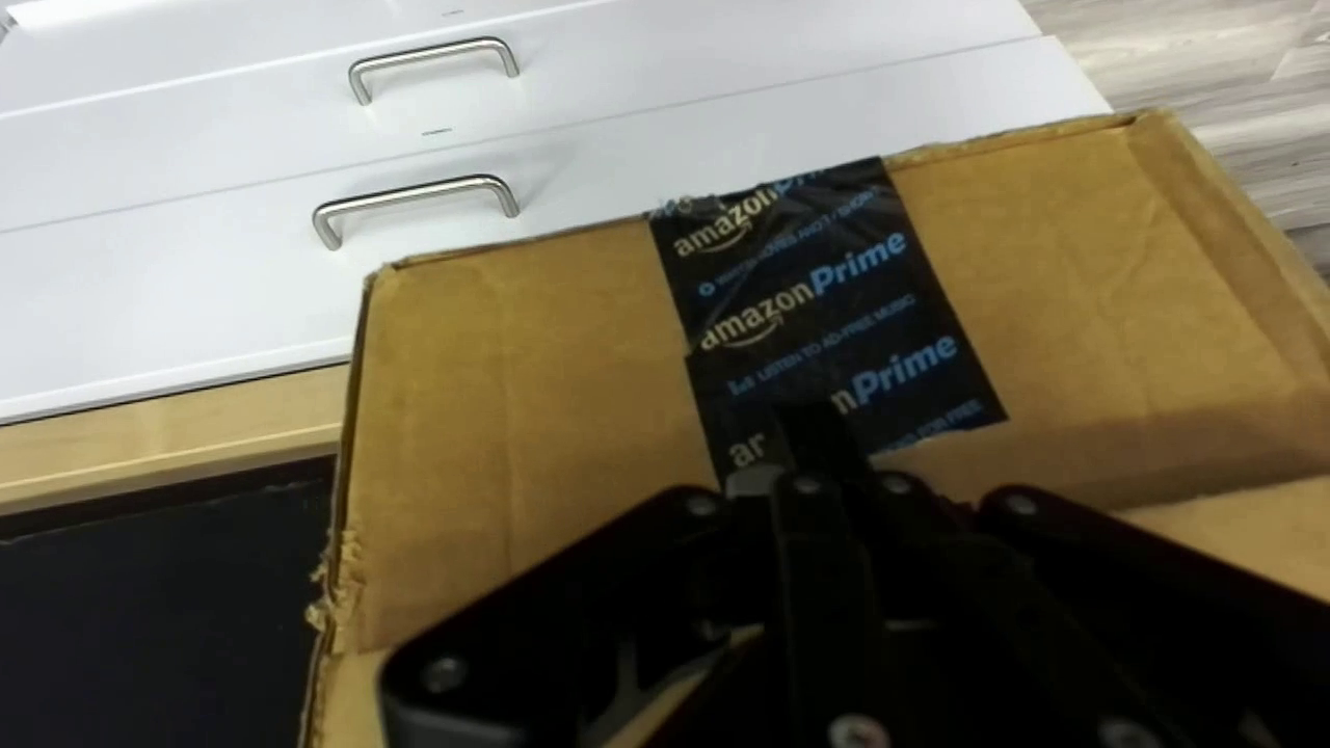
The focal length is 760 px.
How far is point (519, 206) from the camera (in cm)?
44.2
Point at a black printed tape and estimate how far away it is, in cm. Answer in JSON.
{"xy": [810, 301], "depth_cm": 18.3}
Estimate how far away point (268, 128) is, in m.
0.521
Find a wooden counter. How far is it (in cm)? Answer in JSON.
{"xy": [156, 435], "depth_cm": 37.6}
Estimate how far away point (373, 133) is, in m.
0.502
